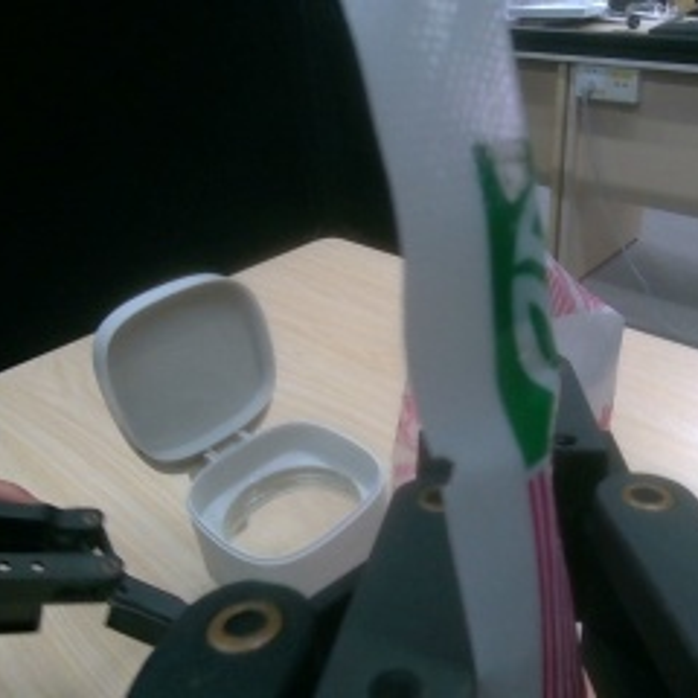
To fit around the white lid at (184,367), the fingers should spread 7.6 centimetres.
Looking through the camera, the white lid at (184,367) is about 27.1 centimetres away.
